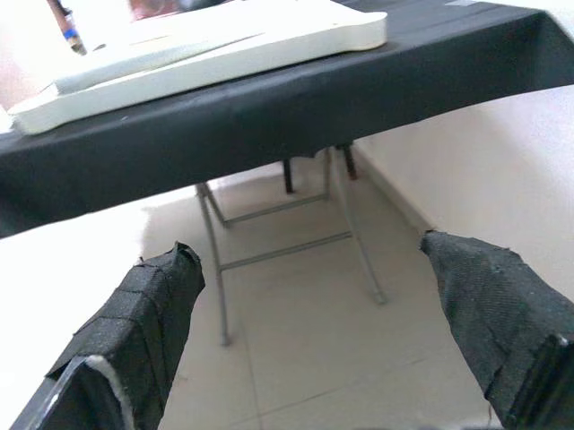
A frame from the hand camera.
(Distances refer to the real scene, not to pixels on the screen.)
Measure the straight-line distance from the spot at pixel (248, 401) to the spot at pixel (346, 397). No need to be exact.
0.24 meters
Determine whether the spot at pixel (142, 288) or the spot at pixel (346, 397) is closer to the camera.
the spot at pixel (142, 288)
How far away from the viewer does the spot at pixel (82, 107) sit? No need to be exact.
0.53 meters
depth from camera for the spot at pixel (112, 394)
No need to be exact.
0.06 meters
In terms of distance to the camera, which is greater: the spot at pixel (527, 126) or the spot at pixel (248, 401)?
the spot at pixel (248, 401)
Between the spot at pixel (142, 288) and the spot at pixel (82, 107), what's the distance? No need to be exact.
0.56 meters
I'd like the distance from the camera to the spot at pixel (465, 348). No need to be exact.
0.08 meters
